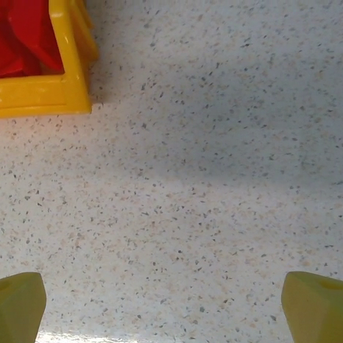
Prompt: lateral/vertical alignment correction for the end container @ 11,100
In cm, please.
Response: left 10.3 centimeters and up 3.4 centimeters

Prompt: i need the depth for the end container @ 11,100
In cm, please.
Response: 19.6 centimeters

